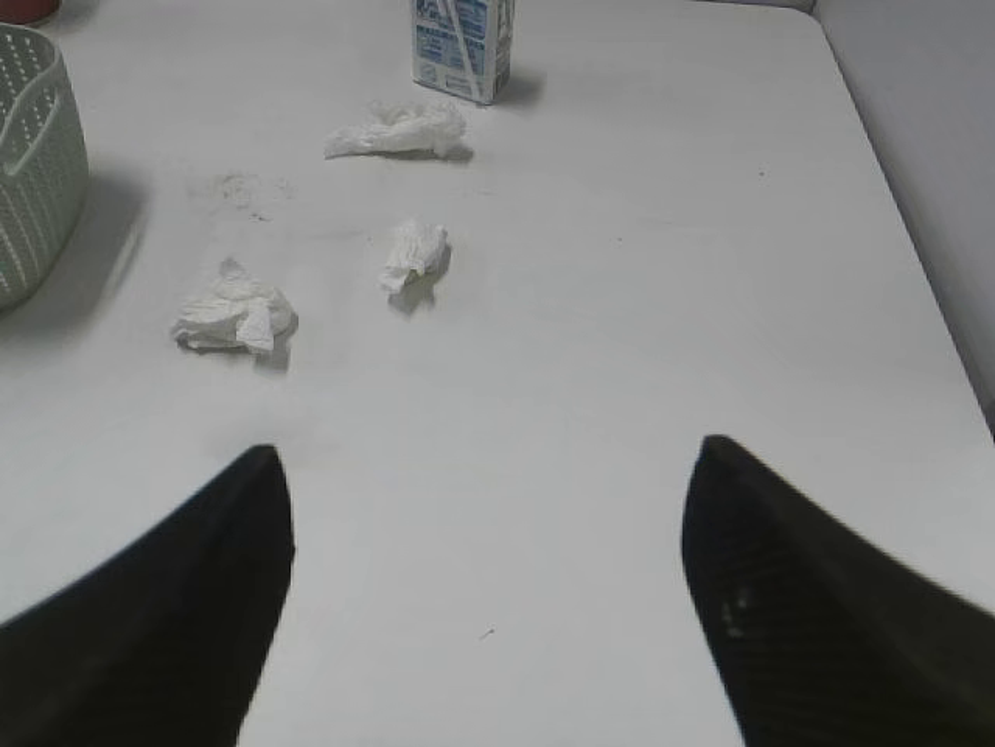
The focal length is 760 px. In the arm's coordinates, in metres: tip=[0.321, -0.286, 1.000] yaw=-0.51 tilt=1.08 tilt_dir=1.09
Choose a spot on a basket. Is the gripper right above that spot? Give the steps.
Basket: at (38, 187)
Spot straight below the gripper: below the image
Error right in the image ~ -0.235 m
Error up in the image ~ 0.255 m
Image right, in the arm's axes = (cos(yaw), sin(yaw)) = (cos(-0.51), sin(-0.51)) = (0.873, -0.488)
Image up, in the arm's axes = (-sin(yaw), cos(yaw)) = (0.488, 0.873)
Move = error right * image right + error up * image up = -0.235 * (0.873, -0.488) + 0.255 * (0.488, 0.873) = (-0.081, 0.337) m
New position = tip + move = (0.321, -0.286) + (-0.081, 0.337) = (0.240, 0.051) m
Length of the move = sqrt((-0.081)**2 + 0.337**2) = 0.347 m
Lined up (within 0.02 m)? 0.347 >= 0.02, so no
